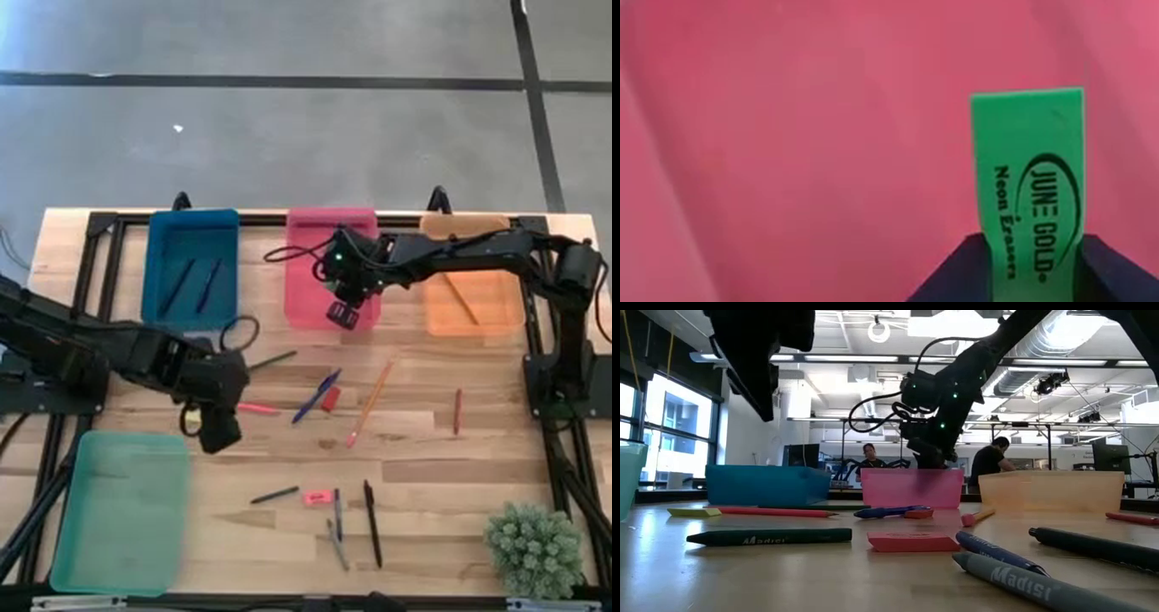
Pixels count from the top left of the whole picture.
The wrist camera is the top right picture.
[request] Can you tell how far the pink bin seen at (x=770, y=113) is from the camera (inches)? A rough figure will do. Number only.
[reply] 6
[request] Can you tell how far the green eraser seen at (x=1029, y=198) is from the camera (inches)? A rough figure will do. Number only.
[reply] 4
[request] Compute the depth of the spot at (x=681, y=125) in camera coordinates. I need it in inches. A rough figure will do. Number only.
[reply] 6
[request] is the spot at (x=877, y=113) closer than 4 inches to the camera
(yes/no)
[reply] no
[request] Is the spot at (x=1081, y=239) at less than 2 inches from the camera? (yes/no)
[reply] no
